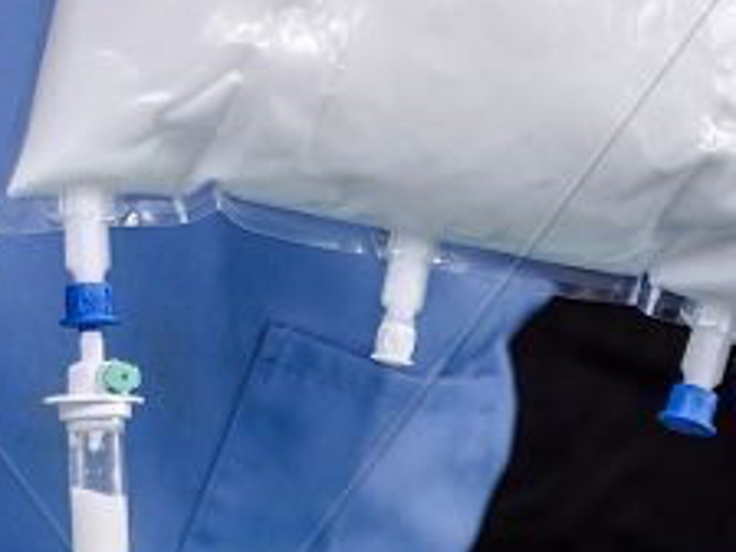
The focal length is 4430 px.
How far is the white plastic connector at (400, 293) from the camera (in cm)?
124.4
